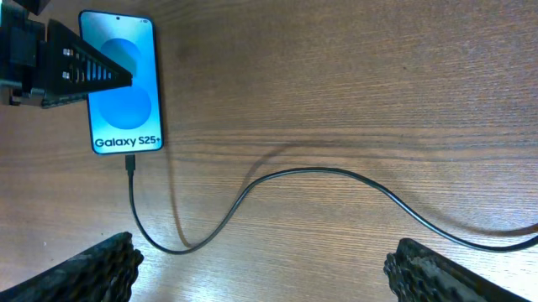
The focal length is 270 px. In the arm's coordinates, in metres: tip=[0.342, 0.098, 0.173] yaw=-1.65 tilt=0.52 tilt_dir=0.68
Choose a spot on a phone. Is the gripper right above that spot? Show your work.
Phone: at (123, 108)
Spot straight below the gripper: (335, 176)
Gap right in the picture: about -0.237 m
Gap up in the picture: about 0.068 m
Picture right, in the arm's axes = (cos(yaw), sin(yaw)) = (cos(-1.65), sin(-1.65)) = (-0.079, -0.997)
Picture up, in the arm's axes = (-sin(yaw), cos(yaw)) = (0.997, -0.079)
Move = gap right * picture right + gap up * picture up = -0.237 * (-0.079, -0.997) + 0.068 * (0.997, -0.079) = (0.087, 0.231) m
Goal = tip + move = (0.342, 0.098) + (0.087, 0.231) = (0.429, 0.329) m
Distance to move = sqrt(0.087^2 + 0.231^2) = 0.247 m
Lined up (within 0.02 m)? 0.247 >= 0.02, so no
